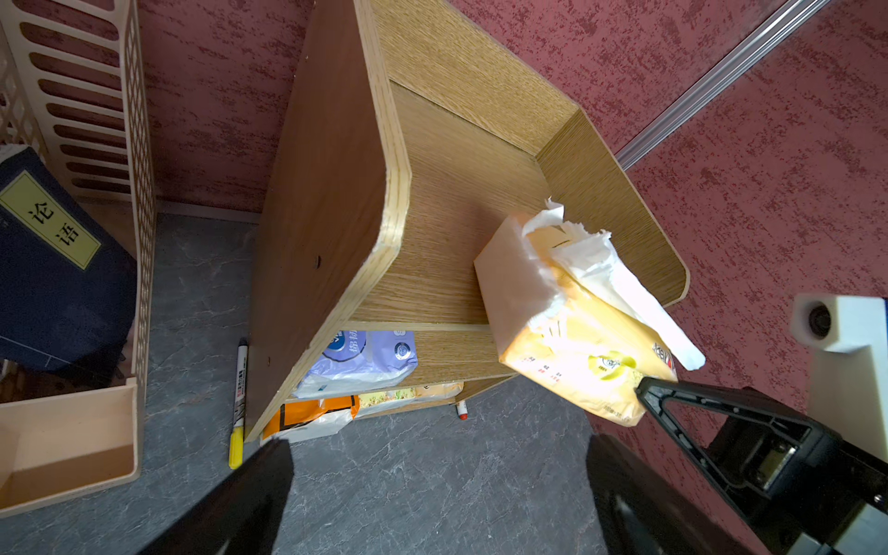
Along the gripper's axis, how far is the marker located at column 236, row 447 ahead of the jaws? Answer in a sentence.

It's 171 mm.

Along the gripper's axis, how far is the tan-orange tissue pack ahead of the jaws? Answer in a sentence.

It's 85 mm.

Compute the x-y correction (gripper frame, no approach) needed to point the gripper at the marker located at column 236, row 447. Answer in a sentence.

Go 233 mm to the left and 235 mm down.

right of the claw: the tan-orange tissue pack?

Yes.

